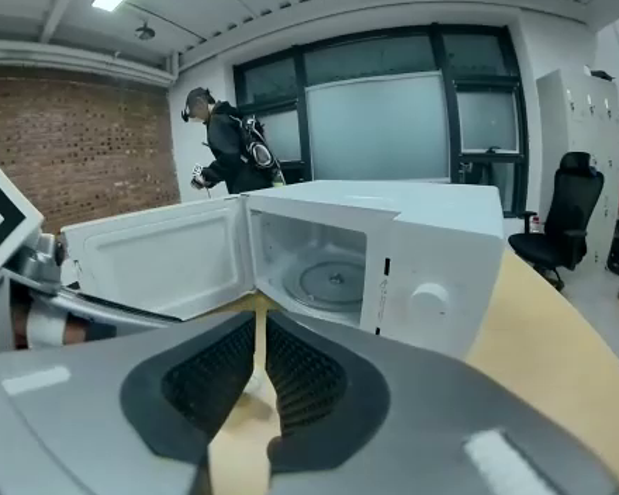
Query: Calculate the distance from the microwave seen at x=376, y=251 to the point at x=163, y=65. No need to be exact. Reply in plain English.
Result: Between the microwave seen at x=376, y=251 and the point at x=163, y=65, the distance is 3.77 m.
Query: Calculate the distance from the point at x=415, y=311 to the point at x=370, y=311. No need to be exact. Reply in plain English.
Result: Between the point at x=415, y=311 and the point at x=370, y=311, the distance is 0.09 m.
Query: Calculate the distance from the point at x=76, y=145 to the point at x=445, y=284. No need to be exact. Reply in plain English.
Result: Between the point at x=76, y=145 and the point at x=445, y=284, the distance is 3.27 m.
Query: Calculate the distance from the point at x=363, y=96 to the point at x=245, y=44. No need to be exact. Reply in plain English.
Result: Between the point at x=363, y=96 and the point at x=245, y=44, the distance is 1.55 m.
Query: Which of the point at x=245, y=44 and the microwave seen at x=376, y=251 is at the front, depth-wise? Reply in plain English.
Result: Of the point at x=245, y=44 and the microwave seen at x=376, y=251, the shallower in depth is the microwave seen at x=376, y=251.
